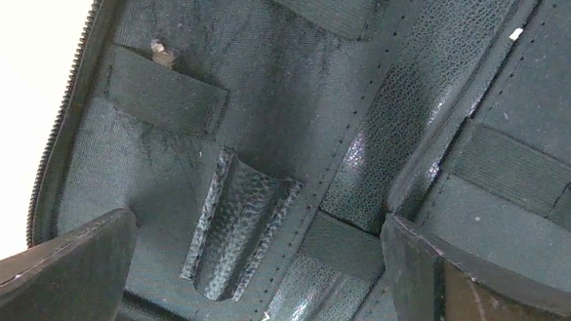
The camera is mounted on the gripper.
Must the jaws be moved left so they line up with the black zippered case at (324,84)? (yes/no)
no
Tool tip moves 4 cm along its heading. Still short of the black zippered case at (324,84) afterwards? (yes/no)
no
